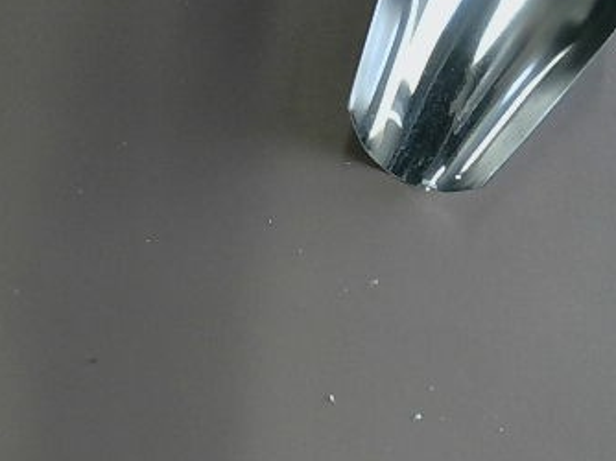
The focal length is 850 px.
The camera sees point <487, 443> at a depth of 371 mm.
Point <251, 218> has a depth from the camera of 383 mm.
Relative to the camera, point <240, 94> sits at a depth of 387 mm.
Relative to the camera, point <172, 220> sits at a depth of 386 mm.
The distance from the camera to point <224, 238> is 384 mm.
